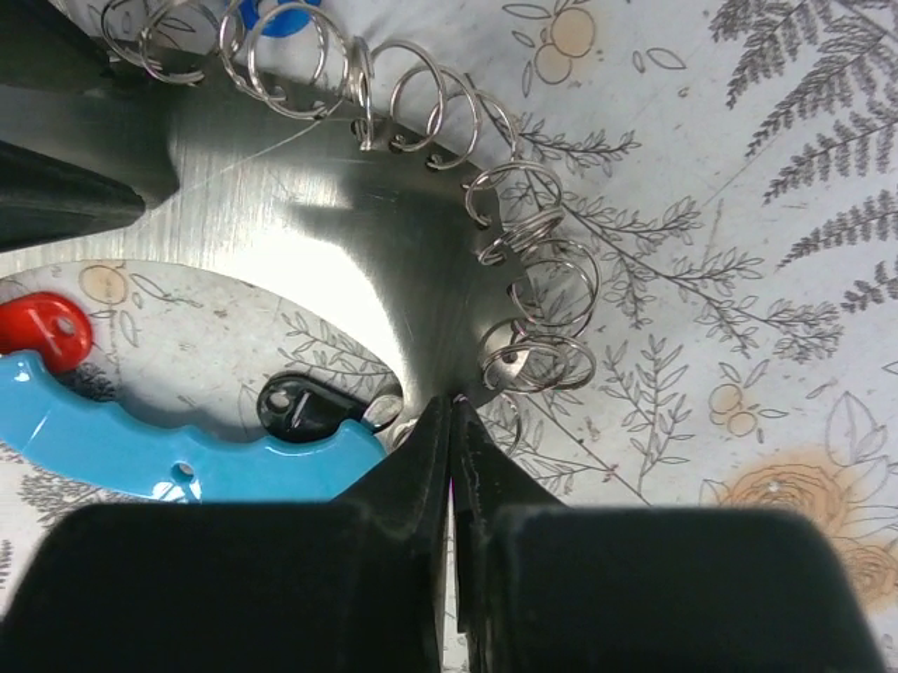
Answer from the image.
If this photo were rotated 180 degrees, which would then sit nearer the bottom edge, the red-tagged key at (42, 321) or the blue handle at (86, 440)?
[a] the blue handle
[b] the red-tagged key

[b] the red-tagged key

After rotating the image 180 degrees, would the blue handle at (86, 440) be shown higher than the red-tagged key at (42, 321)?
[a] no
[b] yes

[b] yes

